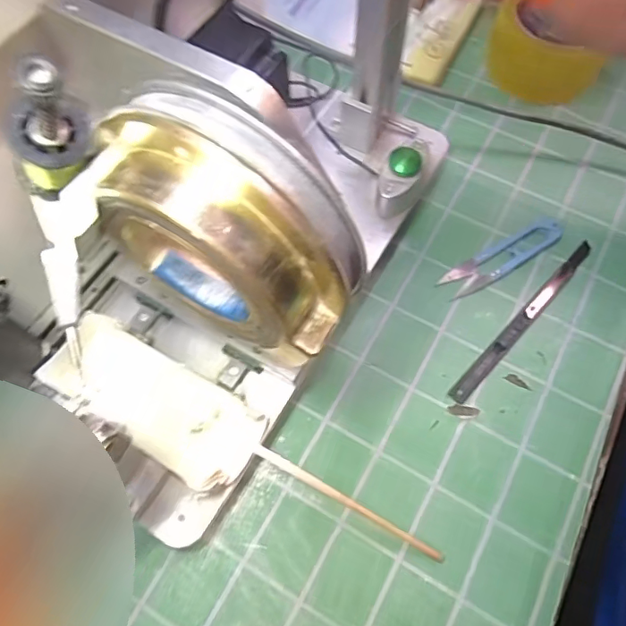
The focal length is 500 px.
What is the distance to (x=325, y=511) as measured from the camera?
0.304m

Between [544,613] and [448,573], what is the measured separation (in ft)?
0.181

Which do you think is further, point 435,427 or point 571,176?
point 571,176

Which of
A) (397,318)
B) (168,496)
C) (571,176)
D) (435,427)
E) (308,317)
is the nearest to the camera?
(308,317)

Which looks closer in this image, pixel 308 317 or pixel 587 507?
pixel 308 317

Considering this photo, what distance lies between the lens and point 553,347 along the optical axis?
0.345 meters

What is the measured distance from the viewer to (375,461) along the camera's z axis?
0.315 metres

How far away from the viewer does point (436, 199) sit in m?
0.396

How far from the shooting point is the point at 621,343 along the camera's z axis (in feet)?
1.130

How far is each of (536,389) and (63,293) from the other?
0.287 meters

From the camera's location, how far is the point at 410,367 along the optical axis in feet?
1.119

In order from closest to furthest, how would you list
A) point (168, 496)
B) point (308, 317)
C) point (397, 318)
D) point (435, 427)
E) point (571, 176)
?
1. point (308, 317)
2. point (168, 496)
3. point (435, 427)
4. point (397, 318)
5. point (571, 176)

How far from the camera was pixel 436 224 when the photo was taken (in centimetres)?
38.9

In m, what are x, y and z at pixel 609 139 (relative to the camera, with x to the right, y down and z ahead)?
(0.234, -0.137, 0.396)

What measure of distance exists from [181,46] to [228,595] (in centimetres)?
27.6

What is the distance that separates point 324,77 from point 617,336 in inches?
11.97

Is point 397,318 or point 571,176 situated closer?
point 397,318

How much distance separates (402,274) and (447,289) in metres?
0.034

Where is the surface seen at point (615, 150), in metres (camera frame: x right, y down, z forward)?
(0.243, -0.130, 0.402)

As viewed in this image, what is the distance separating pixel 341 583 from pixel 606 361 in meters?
0.226

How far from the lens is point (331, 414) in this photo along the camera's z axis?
1.080ft

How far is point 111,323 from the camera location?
305 millimetres

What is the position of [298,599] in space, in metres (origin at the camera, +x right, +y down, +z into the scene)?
(-0.008, 0.162, 0.283)
